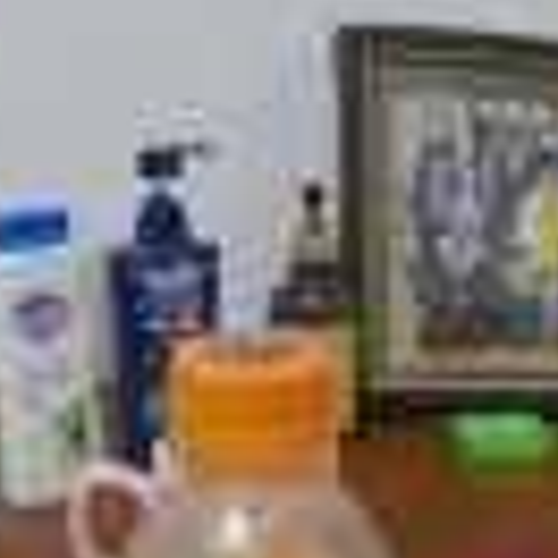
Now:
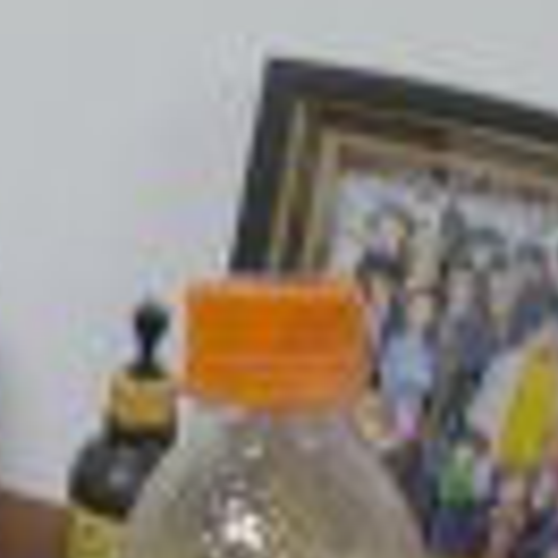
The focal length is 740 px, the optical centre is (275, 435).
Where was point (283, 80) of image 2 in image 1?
[349, 38]
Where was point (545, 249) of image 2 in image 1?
[535, 125]
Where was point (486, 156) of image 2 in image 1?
[487, 70]
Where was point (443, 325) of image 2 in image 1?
[484, 182]
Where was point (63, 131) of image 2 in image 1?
[180, 96]
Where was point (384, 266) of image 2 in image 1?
[437, 151]
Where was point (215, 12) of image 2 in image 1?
[281, 1]
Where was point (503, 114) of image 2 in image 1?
[495, 42]
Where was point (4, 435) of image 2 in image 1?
hidden
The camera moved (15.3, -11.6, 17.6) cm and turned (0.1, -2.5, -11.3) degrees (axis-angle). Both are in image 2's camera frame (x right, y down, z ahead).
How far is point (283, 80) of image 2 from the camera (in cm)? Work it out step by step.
Same point in image 1: (349, 38)
Lens distortion: too large to triangulate
Depth by eye ≈ 39.1 cm
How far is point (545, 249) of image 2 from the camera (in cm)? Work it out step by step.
Same point in image 1: (535, 125)
Lens distortion: too large to triangulate
Depth by eye ≈ 41.4 cm
